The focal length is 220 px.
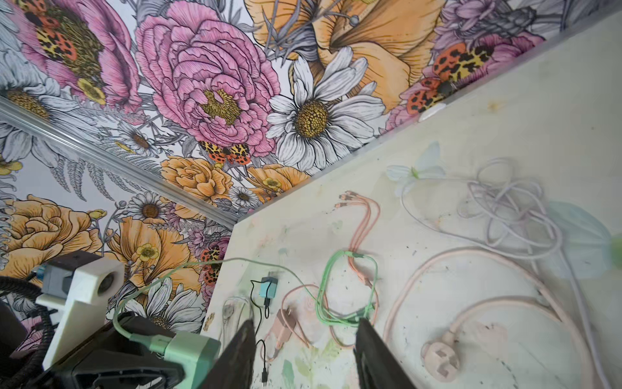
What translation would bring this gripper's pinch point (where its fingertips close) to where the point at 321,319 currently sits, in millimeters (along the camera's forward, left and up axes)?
(306, -31, -144)

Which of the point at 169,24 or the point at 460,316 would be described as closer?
the point at 460,316

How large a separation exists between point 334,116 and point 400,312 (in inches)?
15.89

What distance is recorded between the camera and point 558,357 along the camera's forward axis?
203 mm

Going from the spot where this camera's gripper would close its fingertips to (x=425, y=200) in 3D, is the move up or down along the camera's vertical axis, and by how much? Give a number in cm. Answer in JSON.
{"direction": "up", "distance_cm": 5.9}

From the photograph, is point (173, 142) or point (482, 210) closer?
point (482, 210)

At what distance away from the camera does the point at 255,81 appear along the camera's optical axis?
47.7 cm

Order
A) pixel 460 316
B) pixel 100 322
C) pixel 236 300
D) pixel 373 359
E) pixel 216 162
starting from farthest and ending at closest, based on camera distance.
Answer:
pixel 216 162, pixel 236 300, pixel 460 316, pixel 100 322, pixel 373 359

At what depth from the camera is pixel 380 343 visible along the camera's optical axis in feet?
0.246

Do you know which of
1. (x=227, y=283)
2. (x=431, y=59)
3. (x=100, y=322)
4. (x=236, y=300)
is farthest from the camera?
(x=227, y=283)

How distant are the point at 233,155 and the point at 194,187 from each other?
0.960 ft

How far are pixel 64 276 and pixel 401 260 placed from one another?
398 mm

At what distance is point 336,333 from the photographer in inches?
14.99

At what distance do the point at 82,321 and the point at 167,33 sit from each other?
18.68 inches

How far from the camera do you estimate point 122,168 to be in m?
0.773

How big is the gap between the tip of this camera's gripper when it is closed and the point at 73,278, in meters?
0.218

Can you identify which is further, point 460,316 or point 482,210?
point 482,210

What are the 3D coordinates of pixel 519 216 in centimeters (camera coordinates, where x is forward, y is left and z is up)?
(26.6, -26.3, -1.2)

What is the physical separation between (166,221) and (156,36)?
600mm

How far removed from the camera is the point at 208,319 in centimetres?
73.9

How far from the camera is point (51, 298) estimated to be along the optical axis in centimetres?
18.6

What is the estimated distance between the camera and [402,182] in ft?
1.364

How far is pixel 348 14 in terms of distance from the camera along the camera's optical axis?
0.361m

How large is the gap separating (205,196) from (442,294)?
868mm

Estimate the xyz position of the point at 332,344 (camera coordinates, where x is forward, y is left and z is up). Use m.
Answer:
(0.376, -0.048, -0.223)

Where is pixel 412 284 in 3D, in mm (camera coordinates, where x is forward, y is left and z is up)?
(324, -160, -110)

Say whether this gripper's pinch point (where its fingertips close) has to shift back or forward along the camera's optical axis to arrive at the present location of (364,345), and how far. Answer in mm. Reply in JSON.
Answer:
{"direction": "back", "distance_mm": 19}
